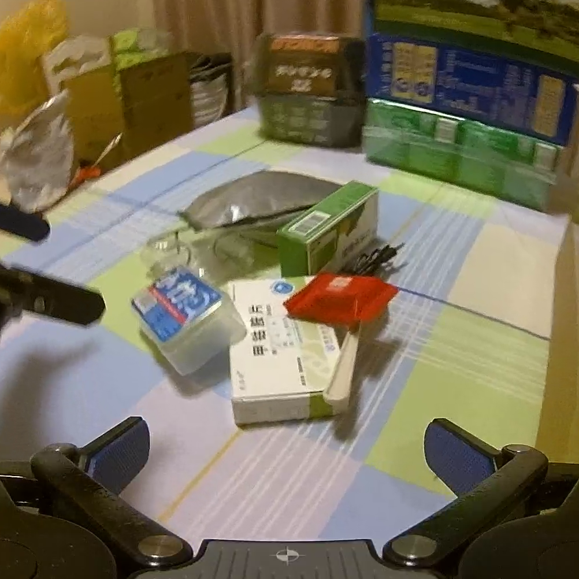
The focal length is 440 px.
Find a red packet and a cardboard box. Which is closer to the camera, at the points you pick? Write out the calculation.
Red packet: pixel (337, 300), depth ~ 28.3 cm
Cardboard box: pixel (337, 230), depth ~ 35.7 cm
Comparison: 28.3 < 35.7
Closer to the camera: red packet
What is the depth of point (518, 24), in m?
0.36
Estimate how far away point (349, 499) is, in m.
0.22
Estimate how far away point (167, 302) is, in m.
0.29
